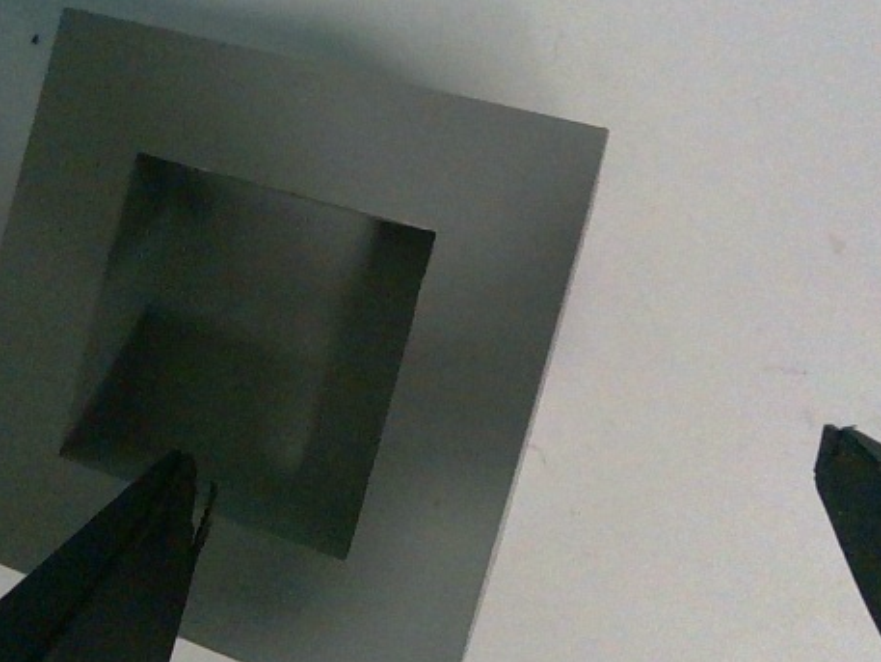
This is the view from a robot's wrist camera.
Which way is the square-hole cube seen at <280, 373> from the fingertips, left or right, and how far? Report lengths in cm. left by 3.1
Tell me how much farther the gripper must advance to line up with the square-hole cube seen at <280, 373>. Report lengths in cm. 3.1
